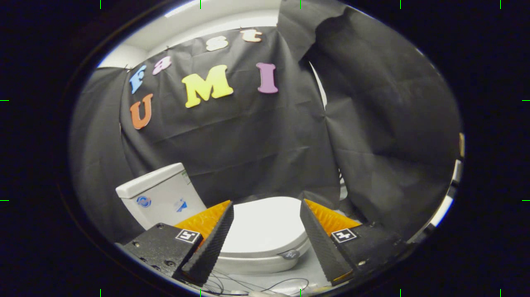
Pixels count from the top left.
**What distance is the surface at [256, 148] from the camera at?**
109.0 centimeters

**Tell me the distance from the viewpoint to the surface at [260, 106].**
101.5 centimeters

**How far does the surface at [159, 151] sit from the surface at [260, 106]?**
103.4 centimeters

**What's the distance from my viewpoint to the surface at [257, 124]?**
104.6 centimeters

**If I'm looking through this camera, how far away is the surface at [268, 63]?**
92.7 centimeters

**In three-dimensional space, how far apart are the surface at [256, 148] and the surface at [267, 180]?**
34.6 centimeters

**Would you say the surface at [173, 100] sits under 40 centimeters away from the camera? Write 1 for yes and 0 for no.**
0

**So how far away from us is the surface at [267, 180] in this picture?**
116.2 centimeters

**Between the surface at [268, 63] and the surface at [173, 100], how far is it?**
91.6 centimeters

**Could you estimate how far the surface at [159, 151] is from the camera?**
91.0 centimeters

